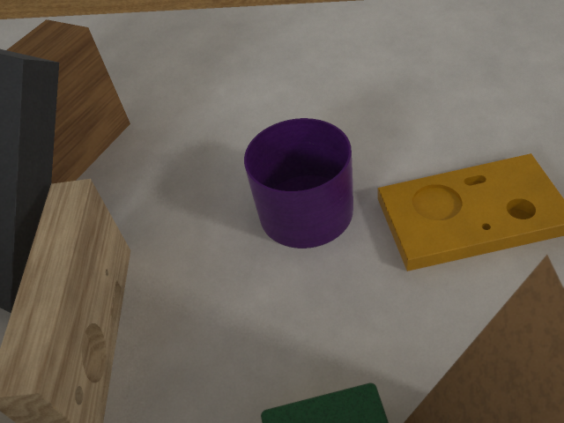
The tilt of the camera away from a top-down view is 42°.
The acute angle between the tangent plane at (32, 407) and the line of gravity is 0°.
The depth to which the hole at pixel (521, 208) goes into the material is 10 millimeters.
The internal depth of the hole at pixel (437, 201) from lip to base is 3 millimeters.
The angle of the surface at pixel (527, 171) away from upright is 90°.
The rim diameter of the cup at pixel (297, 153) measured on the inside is 66 millimeters.
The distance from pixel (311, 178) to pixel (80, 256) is 176 millimeters.
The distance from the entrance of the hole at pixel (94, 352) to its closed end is 10 millimeters.
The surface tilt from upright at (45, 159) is 0°.
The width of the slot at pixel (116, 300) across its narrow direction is 10 millimeters.
